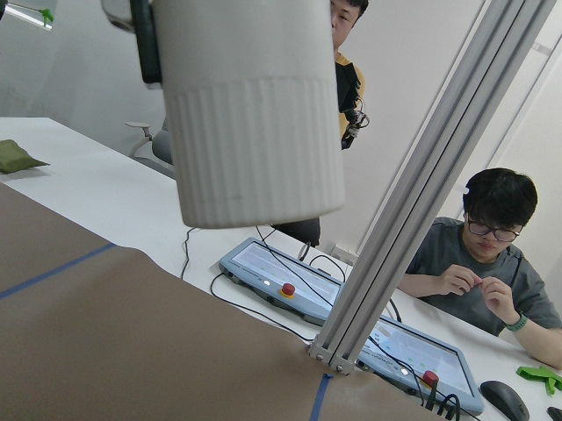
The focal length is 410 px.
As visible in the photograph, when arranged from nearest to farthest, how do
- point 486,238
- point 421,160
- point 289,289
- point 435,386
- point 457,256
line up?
point 421,160 → point 435,386 → point 289,289 → point 486,238 → point 457,256

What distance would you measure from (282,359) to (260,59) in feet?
1.621

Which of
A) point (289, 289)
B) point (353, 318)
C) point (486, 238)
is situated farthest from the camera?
point (486, 238)

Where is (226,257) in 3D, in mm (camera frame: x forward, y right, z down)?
(961, -130, 114)

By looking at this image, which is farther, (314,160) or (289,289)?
(289,289)

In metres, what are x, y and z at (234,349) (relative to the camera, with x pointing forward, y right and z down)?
(0.555, -0.066, 0.192)

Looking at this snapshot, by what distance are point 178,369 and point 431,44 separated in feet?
7.323

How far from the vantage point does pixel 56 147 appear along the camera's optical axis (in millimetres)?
1258

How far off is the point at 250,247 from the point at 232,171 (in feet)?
2.934

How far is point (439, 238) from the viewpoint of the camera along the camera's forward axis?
1332 millimetres

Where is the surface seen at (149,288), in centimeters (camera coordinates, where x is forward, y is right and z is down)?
(60.5, -19.7, 11.9)

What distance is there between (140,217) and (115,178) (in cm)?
24.4

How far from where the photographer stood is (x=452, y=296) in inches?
50.45

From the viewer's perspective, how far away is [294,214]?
179mm

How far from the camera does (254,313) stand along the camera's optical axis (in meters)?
0.849

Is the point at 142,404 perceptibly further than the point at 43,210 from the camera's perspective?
No

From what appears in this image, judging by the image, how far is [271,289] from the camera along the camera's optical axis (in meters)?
0.898

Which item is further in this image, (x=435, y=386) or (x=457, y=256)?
(x=457, y=256)

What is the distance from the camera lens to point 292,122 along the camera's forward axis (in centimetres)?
17.5

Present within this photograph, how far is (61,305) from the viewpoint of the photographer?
0.506 m

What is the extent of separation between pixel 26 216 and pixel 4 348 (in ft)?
0.989

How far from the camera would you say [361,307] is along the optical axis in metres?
0.566

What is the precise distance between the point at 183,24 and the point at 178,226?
0.949 m
